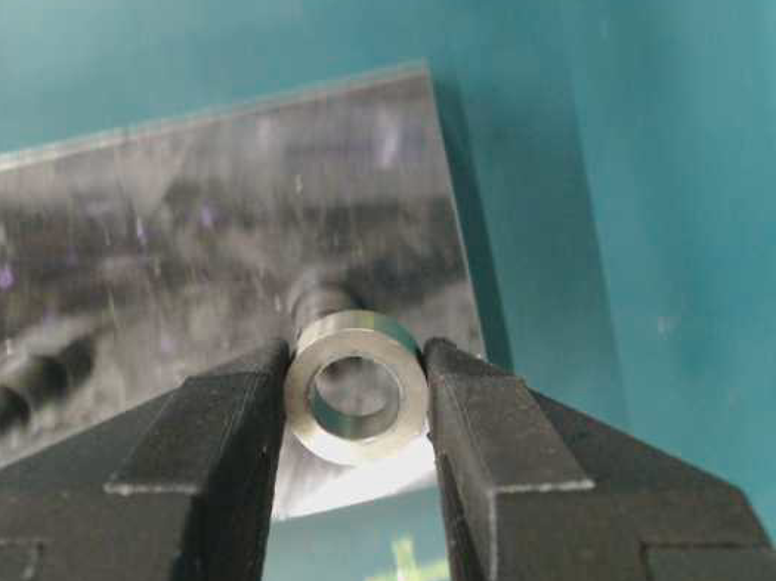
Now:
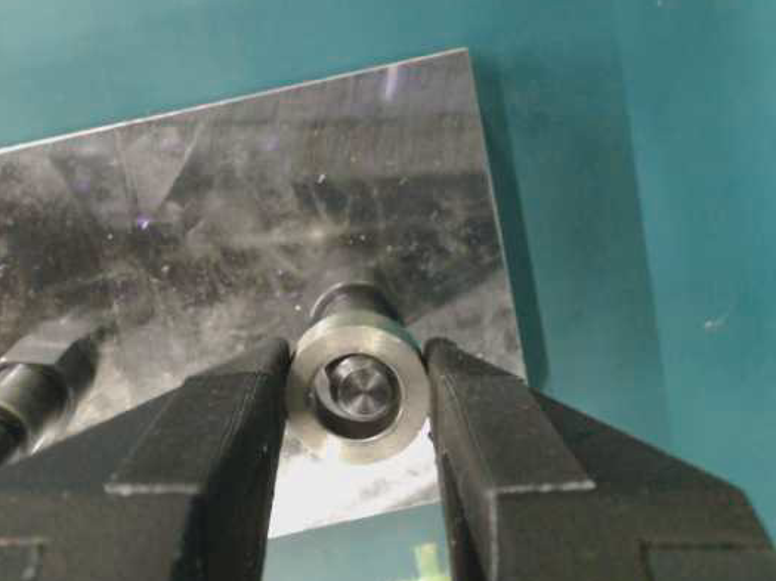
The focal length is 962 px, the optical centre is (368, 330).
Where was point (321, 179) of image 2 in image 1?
[298, 187]
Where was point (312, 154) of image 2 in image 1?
[290, 164]
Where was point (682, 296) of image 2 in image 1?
[635, 298]
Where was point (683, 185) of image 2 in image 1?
[632, 195]
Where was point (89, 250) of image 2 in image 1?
[89, 253]
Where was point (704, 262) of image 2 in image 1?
[654, 266]
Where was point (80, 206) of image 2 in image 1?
[81, 213]
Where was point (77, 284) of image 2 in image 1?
[77, 284]
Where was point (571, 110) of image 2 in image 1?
[527, 128]
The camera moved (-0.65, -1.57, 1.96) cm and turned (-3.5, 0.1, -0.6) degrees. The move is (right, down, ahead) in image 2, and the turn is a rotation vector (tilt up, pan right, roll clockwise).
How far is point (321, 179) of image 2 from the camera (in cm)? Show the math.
Same point in image 1: (298, 187)
Lens distortion: small
Without the rotation = (298, 187) rotated by (3.5, -0.1, 0.6) degrees = (297, 126)
Shift in y = 126 - 179 = -53 px
Pixels from centre = 126 - 330 = -204 px
Depth = (focal length * move down - pixels from centre * move ahead) / shift = (962 * (-1.57) - (-204) * 1.96) / (-53) = (-1510.34 - (-399.84)) / (-53) = -1110.5 / (-53) = 21.0 cm
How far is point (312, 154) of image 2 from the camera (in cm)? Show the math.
Same point in image 1: (290, 164)
Lens distortion: small
Without the rotation = (290, 164) rotated by (3.5, -0.1, 0.6) degrees = (289, 102)
Shift in y = 102 - 154 = -52 px
Pixels from centre = 102 - 330 = -228 px
Depth = (focal length * move down - pixels from centre * move ahead) / shift = (962 * (-1.57) - (-228) * 1.96) / (-52) = (-1510.34 - (-446.88)) / (-52) = -1063.46 / (-52) = 20.5 cm
